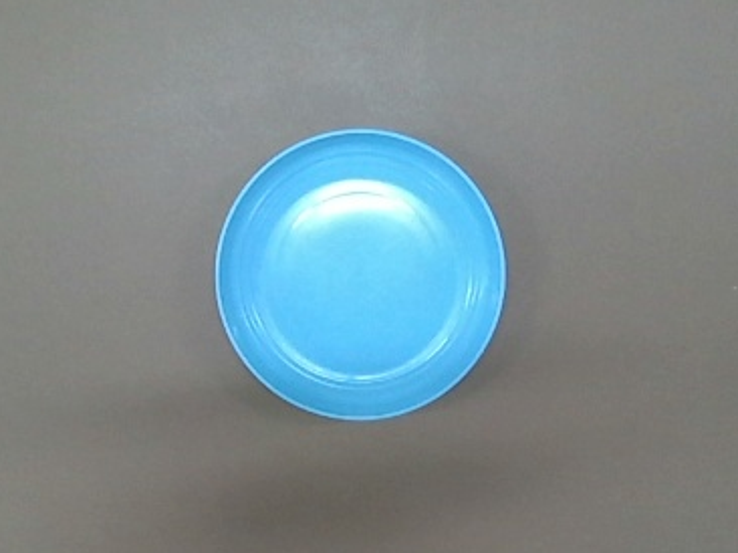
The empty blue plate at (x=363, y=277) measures 0.200 meters across.
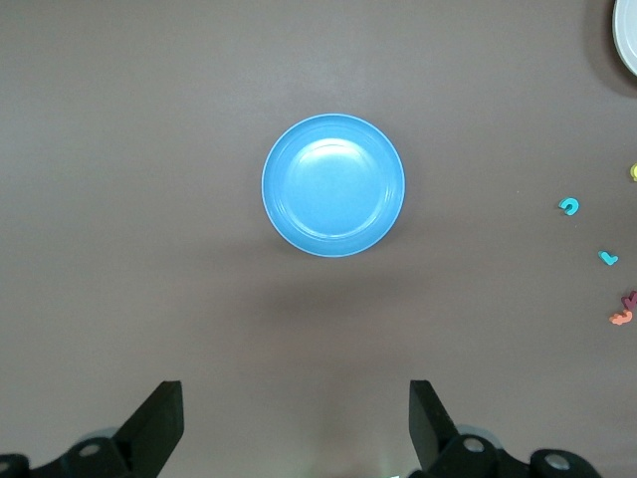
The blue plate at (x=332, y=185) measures 0.200 meters across.
